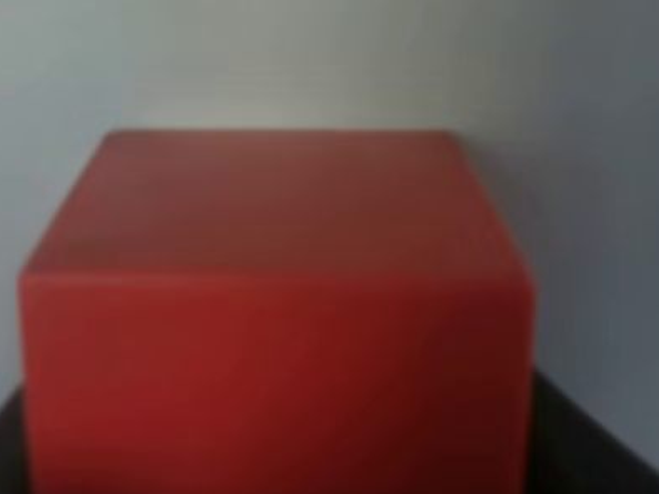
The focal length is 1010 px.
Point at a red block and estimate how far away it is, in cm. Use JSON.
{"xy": [279, 322], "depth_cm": 8.4}
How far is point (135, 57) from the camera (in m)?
0.123
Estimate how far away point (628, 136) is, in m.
0.119
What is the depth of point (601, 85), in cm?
11.8
